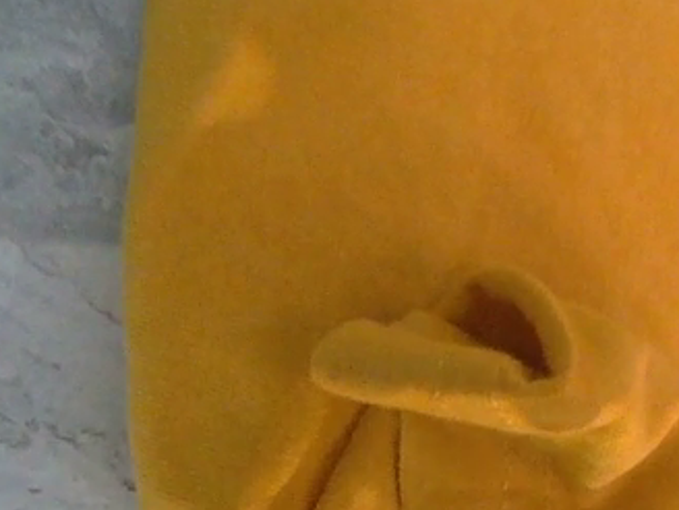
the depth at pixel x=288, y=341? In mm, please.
107 millimeters
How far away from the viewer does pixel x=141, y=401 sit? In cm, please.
10.3 centimeters
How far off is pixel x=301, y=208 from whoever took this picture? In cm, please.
11.0 centimeters
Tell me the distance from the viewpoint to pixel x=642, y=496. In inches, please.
4.1 inches
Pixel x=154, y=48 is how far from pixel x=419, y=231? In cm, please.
4.1 centimeters
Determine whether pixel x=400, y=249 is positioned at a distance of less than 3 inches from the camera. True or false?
false
